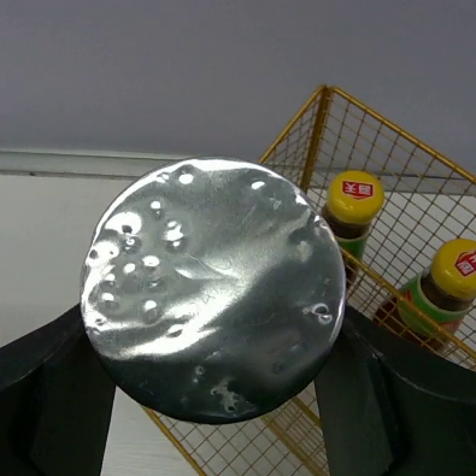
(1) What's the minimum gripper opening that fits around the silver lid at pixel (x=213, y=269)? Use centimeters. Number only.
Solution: 5.4
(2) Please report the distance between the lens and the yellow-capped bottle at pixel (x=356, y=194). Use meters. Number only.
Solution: 0.279
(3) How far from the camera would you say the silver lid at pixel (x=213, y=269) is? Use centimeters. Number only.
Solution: 9.7
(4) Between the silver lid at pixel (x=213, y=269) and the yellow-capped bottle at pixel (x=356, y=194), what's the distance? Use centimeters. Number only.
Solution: 20.1
